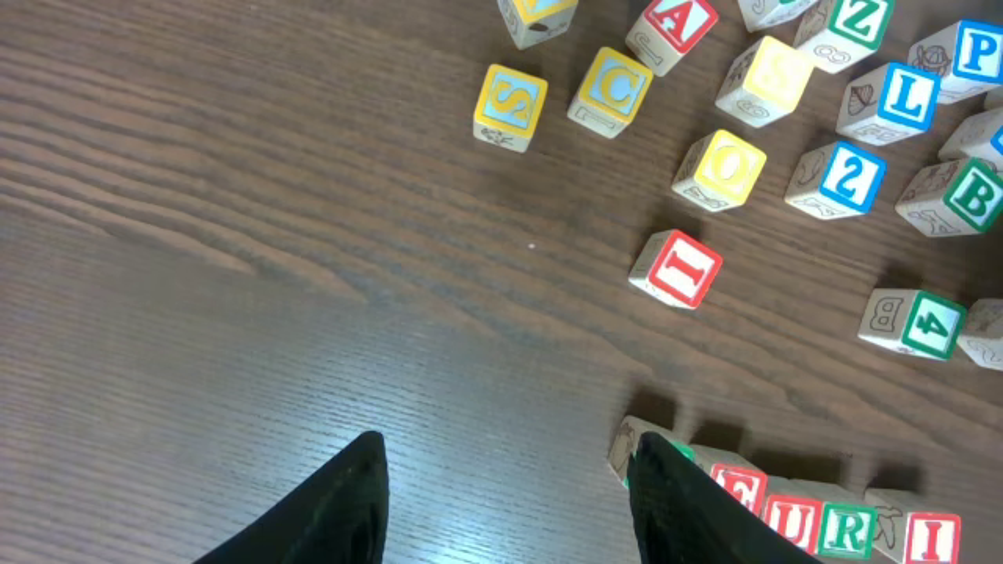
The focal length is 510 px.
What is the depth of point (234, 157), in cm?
26.5
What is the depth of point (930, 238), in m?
0.294
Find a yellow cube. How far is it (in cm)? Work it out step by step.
Pixel: (513, 93)
Edge pixels: (497, 144), (521, 72)
Span in the image = √((521 − 497)² + (144 − 72)²) = 76 px
True span ≈ 3.6 cm
Distance = focal length × true span ÷ span in the image = 510 × 3.6 ÷ 76 = 24.2 cm
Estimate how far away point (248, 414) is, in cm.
26.8
